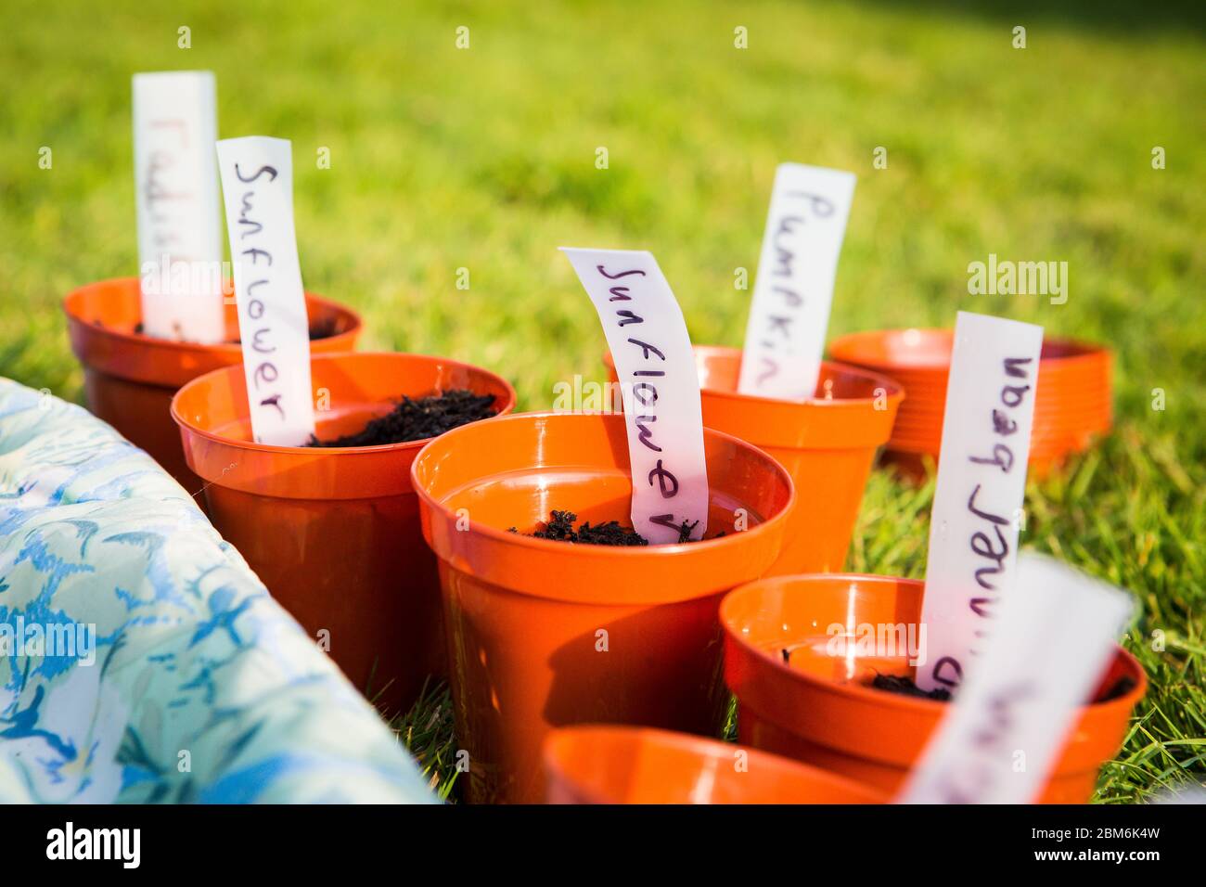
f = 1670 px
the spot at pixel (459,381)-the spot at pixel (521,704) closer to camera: the spot at pixel (521,704)
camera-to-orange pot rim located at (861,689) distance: 35 cm
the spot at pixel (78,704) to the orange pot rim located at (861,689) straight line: 17 cm
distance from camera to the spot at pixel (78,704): 38 cm
